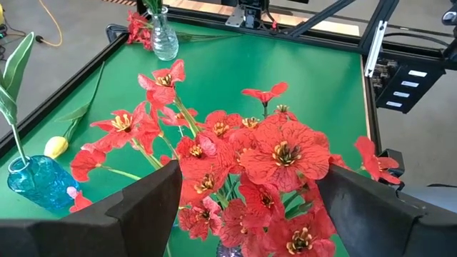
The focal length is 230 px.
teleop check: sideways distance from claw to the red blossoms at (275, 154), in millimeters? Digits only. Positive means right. 10
